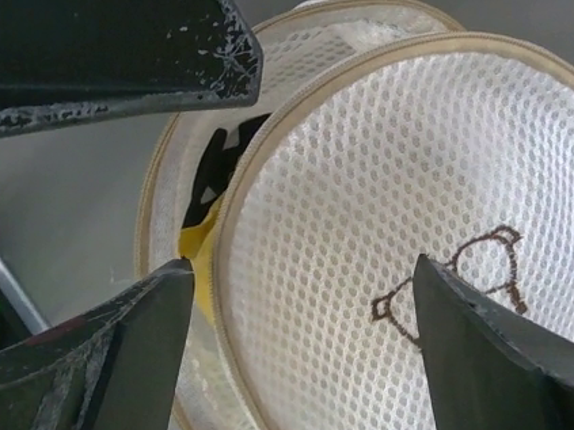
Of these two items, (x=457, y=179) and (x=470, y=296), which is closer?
(x=470, y=296)

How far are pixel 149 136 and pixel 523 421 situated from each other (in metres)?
0.28

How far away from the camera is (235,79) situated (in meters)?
0.11

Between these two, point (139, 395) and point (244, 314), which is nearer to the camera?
point (139, 395)

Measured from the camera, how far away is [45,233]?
0.33 m

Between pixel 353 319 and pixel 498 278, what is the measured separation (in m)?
0.05

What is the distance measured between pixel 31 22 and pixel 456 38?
11.5cm

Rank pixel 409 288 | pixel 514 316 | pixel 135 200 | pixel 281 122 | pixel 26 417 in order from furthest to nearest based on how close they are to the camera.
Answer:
pixel 135 200
pixel 409 288
pixel 281 122
pixel 514 316
pixel 26 417

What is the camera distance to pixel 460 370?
0.341 ft

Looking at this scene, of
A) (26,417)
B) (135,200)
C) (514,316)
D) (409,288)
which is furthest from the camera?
(135,200)

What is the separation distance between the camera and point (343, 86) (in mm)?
148

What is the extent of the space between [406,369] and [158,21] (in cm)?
14.0

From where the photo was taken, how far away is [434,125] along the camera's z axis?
159 mm

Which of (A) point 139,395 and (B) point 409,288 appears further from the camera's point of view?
(B) point 409,288

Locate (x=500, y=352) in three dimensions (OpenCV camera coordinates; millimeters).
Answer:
(34, 22, 84)

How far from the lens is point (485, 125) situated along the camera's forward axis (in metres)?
0.16

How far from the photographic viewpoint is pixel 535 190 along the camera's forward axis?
170 mm

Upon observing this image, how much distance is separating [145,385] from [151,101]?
0.186ft

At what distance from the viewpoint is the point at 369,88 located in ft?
0.49

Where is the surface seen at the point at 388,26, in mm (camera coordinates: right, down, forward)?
(34, -62, 171)

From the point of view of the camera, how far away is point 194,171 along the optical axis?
0.17 m

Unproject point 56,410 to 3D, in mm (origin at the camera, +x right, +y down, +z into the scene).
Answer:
(-30, 26, 72)

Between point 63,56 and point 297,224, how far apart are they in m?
0.09
